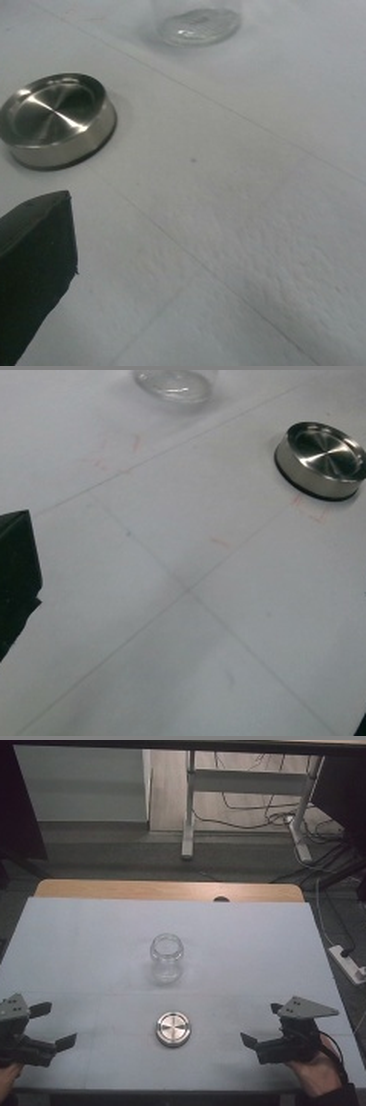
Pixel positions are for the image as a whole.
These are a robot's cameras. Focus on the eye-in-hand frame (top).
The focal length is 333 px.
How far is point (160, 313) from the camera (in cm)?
15.2
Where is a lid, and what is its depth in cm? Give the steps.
Location: (57, 119)
Edge pixels: (8, 147), (106, 95)
Span in pixels = sqrt((106 - 8)**2 + (147 - 95)**2) = 111 px
Real span ~ 6.7 cm
Depth = focal length * real span / span in pixels = 333 * 6.7 / 111 = 20.1 cm
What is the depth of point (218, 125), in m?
0.22
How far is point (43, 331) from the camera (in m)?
0.15
